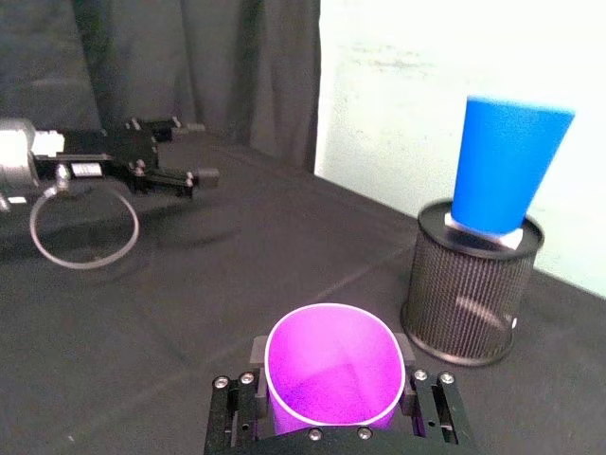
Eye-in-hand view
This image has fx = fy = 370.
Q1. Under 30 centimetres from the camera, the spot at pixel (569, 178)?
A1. No.

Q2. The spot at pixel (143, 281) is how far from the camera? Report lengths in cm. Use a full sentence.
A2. From where the picture was taken, the spot at pixel (143, 281) is about 35.4 centimetres away.

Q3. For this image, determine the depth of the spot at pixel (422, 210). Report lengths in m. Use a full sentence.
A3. The estimated depth of the spot at pixel (422, 210) from the camera is 0.284 metres.

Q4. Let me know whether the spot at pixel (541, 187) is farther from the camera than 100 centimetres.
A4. No.

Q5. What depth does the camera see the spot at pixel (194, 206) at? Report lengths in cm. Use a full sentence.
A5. Looking through the camera, the spot at pixel (194, 206) is about 50.8 centimetres away.

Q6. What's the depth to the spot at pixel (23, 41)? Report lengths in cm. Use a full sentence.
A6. The spot at pixel (23, 41) sits 59.2 centimetres from the camera.

